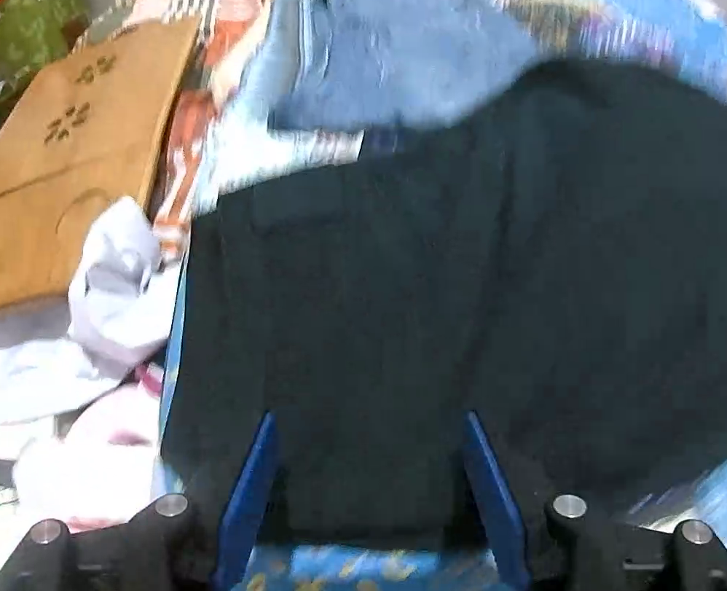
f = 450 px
Relative to the camera, the wooden lap table at column 71, row 165 sits at a depth of 417mm.
Subtracting the depth of the point at column 587, row 514 from that of the point at column 70, row 261 gives 283mm.
Ranking the point at column 204, row 427 and the point at column 315, row 39 by depth, the farther comes out as the point at column 315, row 39.
In camera coordinates, the point at column 707, row 181 has a depth of 181mm.
In this image, the depth of the point at column 330, row 25 is roughly 442mm.
